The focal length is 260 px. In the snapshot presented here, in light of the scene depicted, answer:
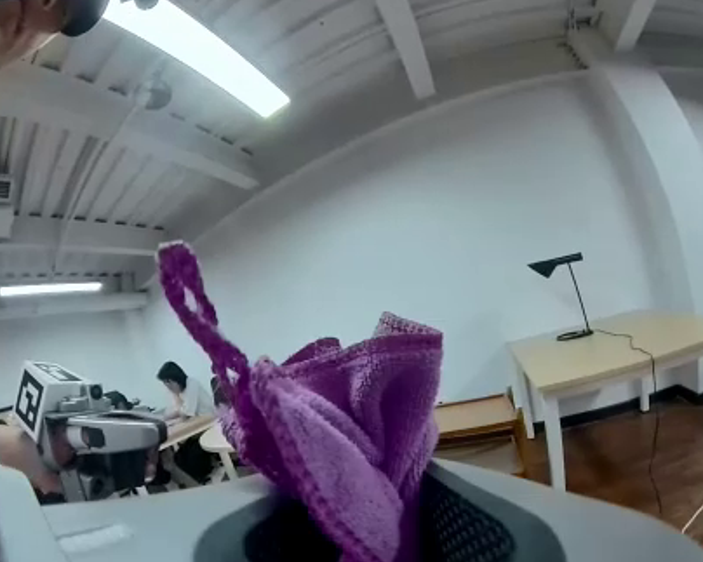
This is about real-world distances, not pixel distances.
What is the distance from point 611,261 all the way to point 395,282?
1.48 m

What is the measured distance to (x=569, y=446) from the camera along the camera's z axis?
104.8 cm

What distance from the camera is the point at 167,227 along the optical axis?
306.5 cm

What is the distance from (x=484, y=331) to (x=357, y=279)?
1.00 m

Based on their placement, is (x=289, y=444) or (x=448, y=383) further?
(x=448, y=383)

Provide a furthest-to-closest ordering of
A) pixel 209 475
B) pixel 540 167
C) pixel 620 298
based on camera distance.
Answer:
pixel 209 475
pixel 540 167
pixel 620 298

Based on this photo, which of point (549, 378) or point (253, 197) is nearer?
point (549, 378)

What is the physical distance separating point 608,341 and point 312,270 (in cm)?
203.6

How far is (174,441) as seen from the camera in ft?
4.77

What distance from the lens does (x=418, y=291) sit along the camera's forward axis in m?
1.80

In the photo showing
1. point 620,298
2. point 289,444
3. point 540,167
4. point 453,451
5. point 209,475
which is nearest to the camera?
point 289,444

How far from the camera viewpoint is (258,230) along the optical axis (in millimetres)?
2526

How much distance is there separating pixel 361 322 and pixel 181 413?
5.689 feet

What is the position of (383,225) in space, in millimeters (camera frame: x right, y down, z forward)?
(231, -414, 1946)

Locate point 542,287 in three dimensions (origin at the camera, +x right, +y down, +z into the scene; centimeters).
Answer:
(120.3, 0.2, 142.1)

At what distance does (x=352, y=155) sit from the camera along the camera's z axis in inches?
82.45

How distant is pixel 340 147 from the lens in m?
2.00

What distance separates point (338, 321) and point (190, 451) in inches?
73.40

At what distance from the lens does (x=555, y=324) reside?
1.36 m

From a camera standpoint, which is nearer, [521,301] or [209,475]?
[521,301]

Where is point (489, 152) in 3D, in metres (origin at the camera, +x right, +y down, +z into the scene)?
(0.909, -0.923, 1.619)

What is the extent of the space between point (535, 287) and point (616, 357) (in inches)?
35.00

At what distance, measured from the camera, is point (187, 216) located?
2939mm
